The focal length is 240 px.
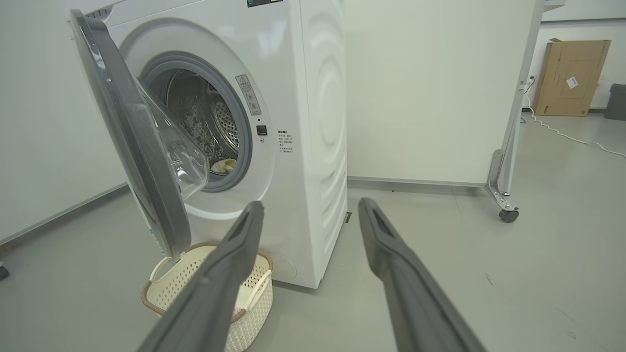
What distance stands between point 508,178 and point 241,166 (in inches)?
44.11

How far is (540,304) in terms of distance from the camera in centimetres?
60.3

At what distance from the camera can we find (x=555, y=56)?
2166 mm

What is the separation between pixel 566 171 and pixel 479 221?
812mm

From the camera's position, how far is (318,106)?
21.59 inches

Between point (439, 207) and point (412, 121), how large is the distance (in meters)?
0.392

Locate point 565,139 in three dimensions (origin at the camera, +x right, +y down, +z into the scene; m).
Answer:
(1.877, -0.276, 1.727)

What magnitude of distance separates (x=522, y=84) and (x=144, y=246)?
1584 millimetres

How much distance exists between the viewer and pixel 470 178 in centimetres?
107.2

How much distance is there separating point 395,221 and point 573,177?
105.3cm

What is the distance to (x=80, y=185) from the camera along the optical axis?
1.212 meters

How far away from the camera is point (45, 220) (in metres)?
1.085

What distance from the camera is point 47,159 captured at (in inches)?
42.01

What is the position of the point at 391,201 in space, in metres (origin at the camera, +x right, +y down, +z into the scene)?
(0.360, 0.117, 1.123)

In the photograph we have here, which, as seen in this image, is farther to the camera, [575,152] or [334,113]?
[575,152]

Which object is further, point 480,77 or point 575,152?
point 575,152

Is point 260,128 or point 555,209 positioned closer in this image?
point 260,128

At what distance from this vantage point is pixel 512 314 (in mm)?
589

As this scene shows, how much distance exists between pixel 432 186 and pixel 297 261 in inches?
35.14

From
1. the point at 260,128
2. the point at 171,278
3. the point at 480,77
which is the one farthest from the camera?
the point at 480,77

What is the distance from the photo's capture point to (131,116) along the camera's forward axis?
0.961 ft

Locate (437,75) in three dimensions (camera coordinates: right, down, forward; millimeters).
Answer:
(486, -397, 940)

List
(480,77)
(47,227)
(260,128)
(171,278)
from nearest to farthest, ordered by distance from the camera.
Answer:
(260,128) < (171,278) < (480,77) < (47,227)
